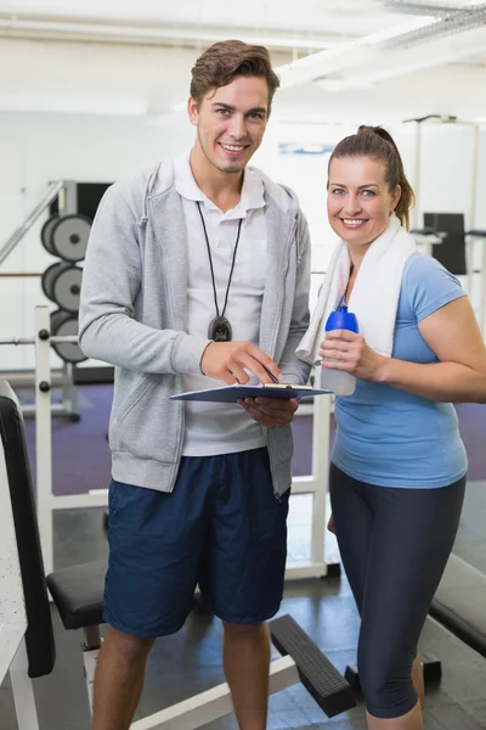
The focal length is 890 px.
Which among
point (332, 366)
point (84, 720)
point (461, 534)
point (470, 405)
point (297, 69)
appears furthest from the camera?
point (470, 405)

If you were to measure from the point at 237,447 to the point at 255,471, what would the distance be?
71 mm

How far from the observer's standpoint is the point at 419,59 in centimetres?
685

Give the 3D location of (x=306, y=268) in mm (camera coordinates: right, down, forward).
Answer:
(141, -213, 1959)

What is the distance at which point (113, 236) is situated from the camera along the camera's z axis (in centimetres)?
173

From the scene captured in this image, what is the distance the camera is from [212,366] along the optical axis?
1635 millimetres

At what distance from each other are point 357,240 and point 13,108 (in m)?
5.99

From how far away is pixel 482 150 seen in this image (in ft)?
30.0

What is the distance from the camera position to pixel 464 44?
651cm

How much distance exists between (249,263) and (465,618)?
1.81 m

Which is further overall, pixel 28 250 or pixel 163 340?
pixel 28 250

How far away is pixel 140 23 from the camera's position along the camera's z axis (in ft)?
23.1

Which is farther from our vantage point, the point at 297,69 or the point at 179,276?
the point at 297,69

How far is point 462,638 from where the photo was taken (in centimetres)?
299

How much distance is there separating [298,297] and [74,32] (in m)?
6.06

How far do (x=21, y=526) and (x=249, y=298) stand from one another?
0.68 metres

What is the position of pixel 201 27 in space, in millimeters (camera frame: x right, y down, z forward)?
(-336, -2700, 7098)

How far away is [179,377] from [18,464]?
0.46 m

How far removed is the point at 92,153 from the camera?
7824 mm

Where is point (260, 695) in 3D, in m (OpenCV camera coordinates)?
(0.04, 0.75, 2.00)

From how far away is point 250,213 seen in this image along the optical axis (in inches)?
73.2

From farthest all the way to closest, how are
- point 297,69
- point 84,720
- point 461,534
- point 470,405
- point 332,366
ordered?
point 470,405 → point 297,69 → point 461,534 → point 84,720 → point 332,366
